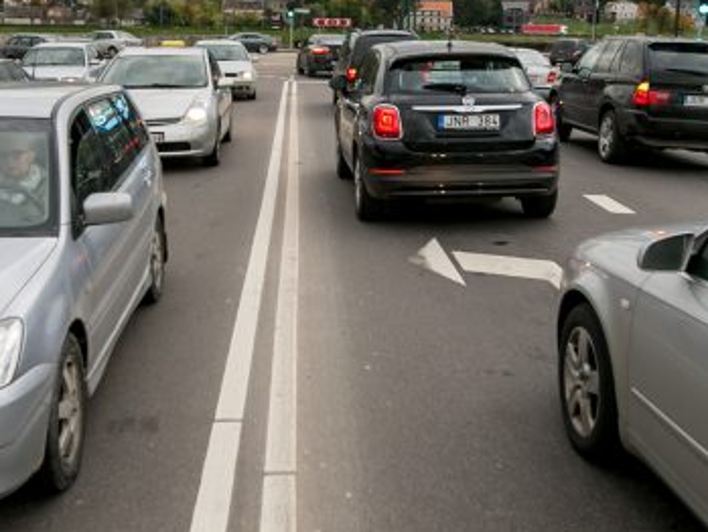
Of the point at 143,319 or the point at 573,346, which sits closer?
the point at 573,346

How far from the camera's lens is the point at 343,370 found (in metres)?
5.36

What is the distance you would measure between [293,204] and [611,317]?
6.79 m

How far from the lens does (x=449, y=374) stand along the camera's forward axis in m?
5.36

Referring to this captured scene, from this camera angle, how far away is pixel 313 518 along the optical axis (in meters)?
3.73

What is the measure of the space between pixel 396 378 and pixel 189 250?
3.36 metres

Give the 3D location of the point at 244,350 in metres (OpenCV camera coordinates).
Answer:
(-0.63, 0.47, 5.61)

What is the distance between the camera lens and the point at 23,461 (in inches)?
131

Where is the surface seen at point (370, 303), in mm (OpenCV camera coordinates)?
(86, 241, 6724)

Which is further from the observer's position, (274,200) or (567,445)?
(274,200)

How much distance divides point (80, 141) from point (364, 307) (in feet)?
7.98

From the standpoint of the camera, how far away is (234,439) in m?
4.37

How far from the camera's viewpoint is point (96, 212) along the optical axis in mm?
4156

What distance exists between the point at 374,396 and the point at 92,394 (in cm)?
141

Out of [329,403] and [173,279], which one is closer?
[329,403]

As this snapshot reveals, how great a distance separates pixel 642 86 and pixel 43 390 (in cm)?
1108

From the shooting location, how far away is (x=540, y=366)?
5544 mm

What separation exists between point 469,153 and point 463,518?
5559 mm

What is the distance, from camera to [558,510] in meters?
3.90

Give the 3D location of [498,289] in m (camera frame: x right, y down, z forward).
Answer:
(0.98, 0.15, 7.19)

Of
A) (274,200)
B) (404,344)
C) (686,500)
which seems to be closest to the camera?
(686,500)

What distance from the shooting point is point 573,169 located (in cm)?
1344

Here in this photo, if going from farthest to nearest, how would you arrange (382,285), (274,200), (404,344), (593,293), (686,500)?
(274,200), (382,285), (404,344), (593,293), (686,500)
